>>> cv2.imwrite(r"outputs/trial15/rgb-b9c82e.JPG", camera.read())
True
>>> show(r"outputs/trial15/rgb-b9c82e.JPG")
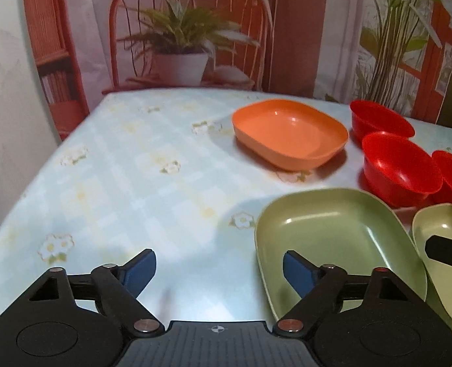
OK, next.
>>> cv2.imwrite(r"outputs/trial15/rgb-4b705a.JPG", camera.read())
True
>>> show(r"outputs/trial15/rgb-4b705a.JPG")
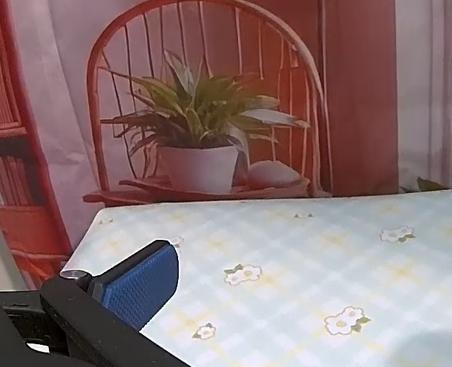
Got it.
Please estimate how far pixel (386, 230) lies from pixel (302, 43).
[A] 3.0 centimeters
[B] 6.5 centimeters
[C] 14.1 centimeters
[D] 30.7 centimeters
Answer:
[D]
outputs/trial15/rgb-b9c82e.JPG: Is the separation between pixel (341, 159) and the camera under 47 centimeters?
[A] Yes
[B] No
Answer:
[A]
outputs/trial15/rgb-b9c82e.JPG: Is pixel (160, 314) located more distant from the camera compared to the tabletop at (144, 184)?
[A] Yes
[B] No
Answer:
[B]
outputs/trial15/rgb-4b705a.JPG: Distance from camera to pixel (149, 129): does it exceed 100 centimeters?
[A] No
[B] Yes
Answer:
[A]
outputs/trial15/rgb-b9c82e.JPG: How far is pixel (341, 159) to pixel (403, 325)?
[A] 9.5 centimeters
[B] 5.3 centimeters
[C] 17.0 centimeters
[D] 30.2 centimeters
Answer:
[D]
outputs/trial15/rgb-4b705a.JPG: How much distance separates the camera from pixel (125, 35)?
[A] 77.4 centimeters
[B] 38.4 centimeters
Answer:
[A]
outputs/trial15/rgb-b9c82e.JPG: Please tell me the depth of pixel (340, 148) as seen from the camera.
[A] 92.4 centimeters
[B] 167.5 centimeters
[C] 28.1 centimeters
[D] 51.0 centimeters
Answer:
[C]
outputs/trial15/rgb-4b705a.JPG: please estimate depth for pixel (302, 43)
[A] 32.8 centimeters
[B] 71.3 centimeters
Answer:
[B]
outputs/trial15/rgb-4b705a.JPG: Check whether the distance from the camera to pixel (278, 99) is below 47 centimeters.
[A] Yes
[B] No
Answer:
[B]
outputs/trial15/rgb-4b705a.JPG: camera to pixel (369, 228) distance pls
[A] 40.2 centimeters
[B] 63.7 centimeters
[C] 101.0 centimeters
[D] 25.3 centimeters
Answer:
[B]
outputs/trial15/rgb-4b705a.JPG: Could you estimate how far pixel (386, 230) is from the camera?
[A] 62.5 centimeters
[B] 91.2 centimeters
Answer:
[A]
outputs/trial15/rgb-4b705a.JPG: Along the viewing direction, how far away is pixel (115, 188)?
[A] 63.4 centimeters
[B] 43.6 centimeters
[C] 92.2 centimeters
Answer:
[C]
